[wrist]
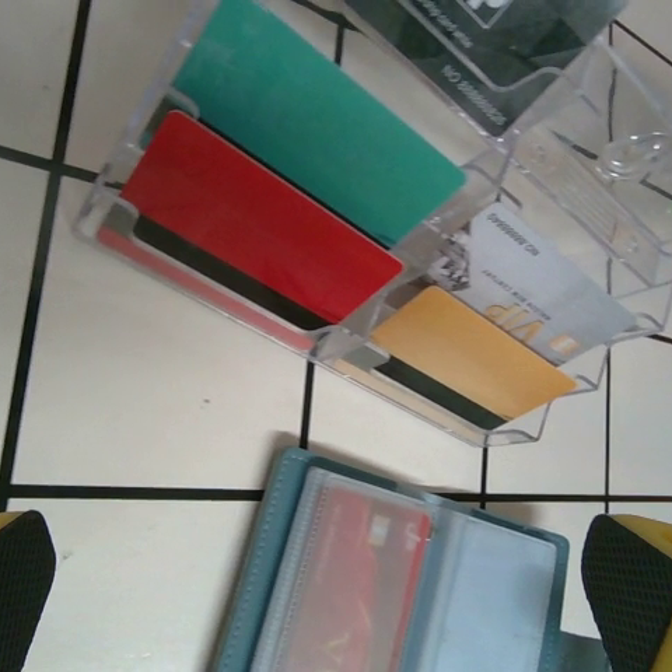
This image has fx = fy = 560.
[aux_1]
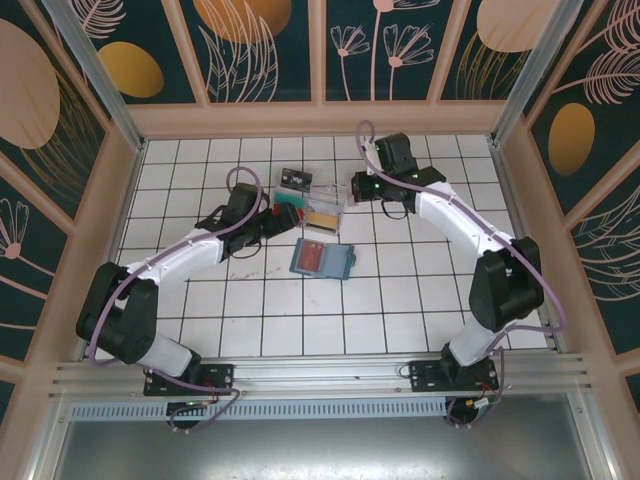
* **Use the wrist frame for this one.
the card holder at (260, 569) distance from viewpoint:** 19.1 cm.
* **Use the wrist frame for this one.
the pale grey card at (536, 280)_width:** 3.6 cm.
